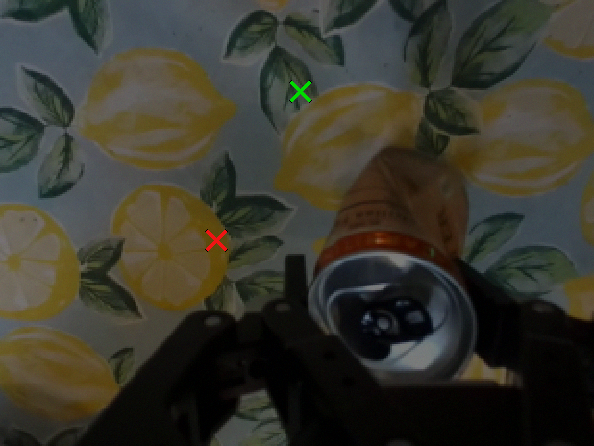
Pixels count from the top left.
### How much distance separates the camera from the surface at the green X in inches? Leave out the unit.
10.1

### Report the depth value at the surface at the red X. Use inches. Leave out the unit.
11.1

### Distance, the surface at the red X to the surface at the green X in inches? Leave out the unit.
4.1

